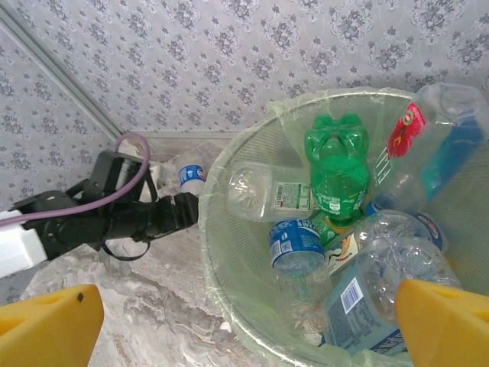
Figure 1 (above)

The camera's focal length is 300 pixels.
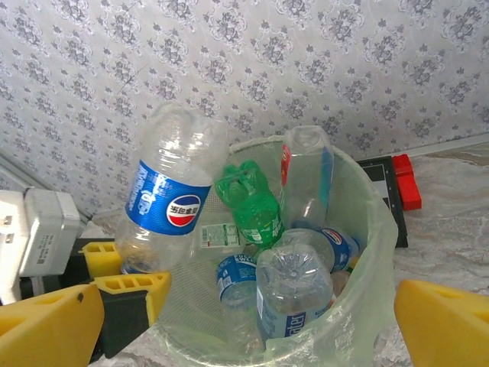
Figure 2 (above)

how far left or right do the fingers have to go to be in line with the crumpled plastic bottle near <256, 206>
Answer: 1.3 centimetres right.
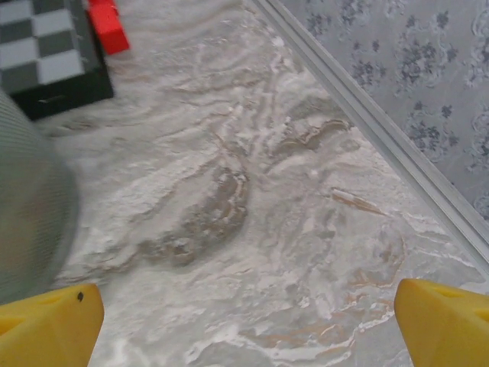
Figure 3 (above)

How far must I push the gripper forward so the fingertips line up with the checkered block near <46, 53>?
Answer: 27.6 centimetres.
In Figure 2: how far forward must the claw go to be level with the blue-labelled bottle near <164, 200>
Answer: 11.2 centimetres.
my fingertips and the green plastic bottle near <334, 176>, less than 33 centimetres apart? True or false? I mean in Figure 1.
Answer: True.
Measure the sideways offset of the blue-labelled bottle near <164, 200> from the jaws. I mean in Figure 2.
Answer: 5.6 centimetres left.
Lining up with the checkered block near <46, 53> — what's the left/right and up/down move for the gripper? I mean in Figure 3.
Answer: 21.3 centimetres left / 6.3 centimetres up.
